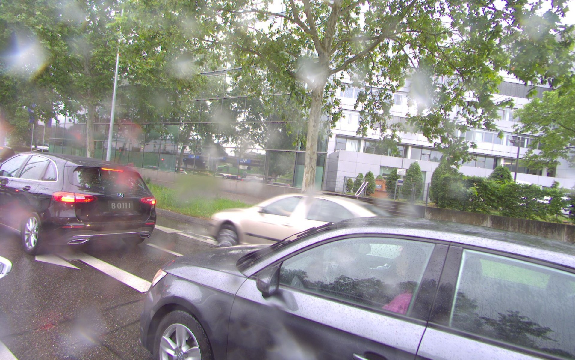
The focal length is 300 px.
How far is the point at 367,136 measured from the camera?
1213cm

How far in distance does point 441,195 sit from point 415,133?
9.09 meters

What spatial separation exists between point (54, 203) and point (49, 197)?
0.34ft

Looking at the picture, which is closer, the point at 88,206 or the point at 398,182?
the point at 88,206

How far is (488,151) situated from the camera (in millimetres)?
45312

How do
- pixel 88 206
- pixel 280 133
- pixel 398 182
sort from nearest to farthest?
pixel 88 206, pixel 398 182, pixel 280 133

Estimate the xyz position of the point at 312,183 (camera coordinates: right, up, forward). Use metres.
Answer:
(0.80, 0.16, 9.93)

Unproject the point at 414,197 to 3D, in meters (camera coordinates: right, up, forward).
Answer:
(7.86, -0.57, 18.46)

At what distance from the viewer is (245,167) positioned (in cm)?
2307

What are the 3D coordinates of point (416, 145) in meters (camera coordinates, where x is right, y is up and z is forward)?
(19.26, 6.11, 44.68)

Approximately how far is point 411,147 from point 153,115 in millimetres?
38766

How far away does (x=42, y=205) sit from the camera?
14.0 ft

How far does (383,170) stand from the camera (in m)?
38.8

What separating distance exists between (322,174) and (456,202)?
7892 millimetres

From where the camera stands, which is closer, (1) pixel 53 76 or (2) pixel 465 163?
(2) pixel 465 163

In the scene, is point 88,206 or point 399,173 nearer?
point 88,206

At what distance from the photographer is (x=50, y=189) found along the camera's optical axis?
14.3 feet

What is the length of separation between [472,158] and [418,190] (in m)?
12.0

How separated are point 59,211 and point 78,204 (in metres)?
0.24

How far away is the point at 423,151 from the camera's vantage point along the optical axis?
151ft

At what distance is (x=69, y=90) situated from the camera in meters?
16.1

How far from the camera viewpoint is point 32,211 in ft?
15.2

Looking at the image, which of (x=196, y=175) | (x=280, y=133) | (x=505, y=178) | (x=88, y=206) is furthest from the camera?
(x=280, y=133)
